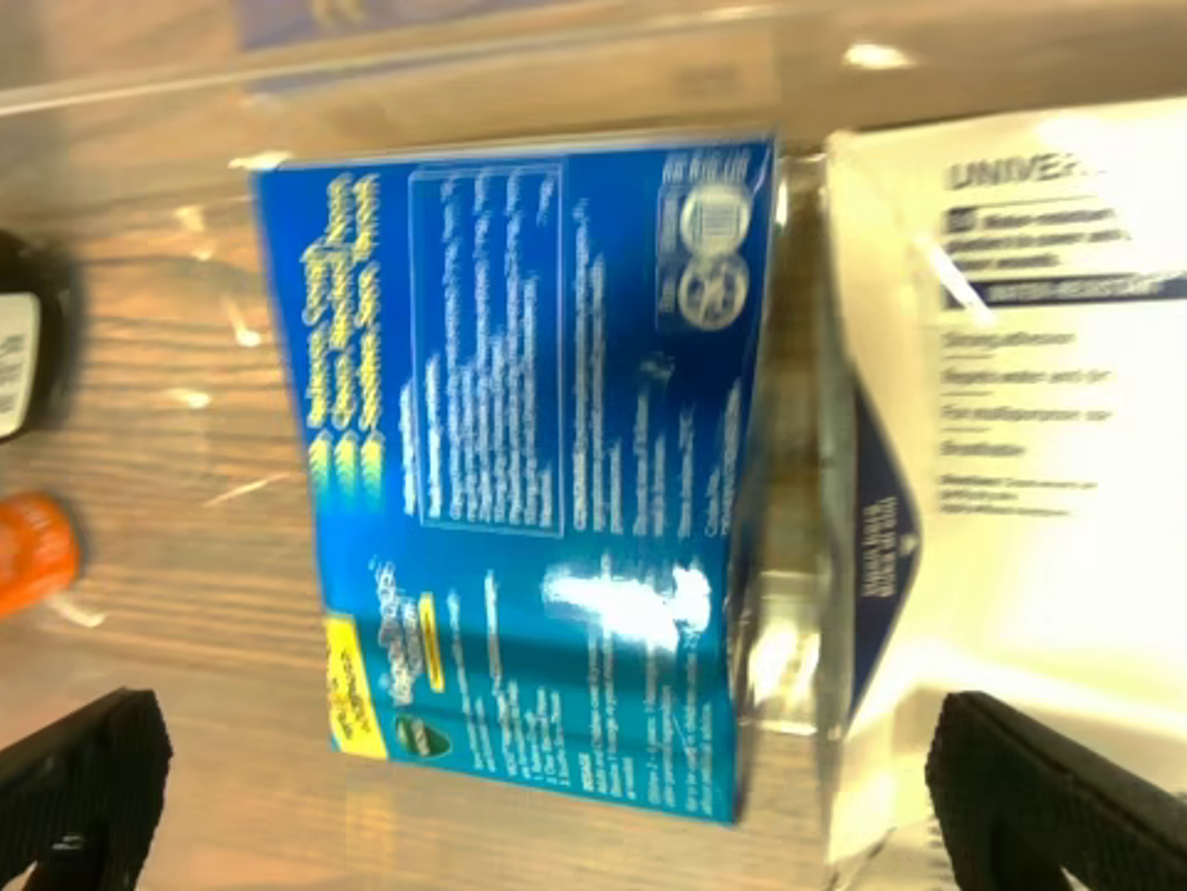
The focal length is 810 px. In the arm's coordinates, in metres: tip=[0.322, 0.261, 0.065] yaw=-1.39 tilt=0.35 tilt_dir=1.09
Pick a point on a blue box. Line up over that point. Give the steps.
Blue box: pixel (520, 285)
Where the gripper would land: (586, 637)
Error right in the image ≈ -0.011 m
Error up in the image ≈ 0.052 m
Image right, in the arm's axes = (cos(yaw), sin(yaw)) = (cos(-1.39), sin(-1.39)) = (0.180, -0.984)
Image up, in the arm's axes = (-sin(yaw), cos(yaw)) = (0.984, 0.180)
Move = error right × image right + error up × image up = -0.011 × (0.180, -0.984) + 0.052 × (0.984, 0.180) = (0.049, 0.020) m
Target = tip + move = (0.322, 0.261) + (0.049, 0.020) = (0.371, 0.281) m
Distance to move = √(0.049² + 0.020²) = 0.053 m
Lined up before moving (within 0.02 m)? 0.053 ≥ 0.02, so no
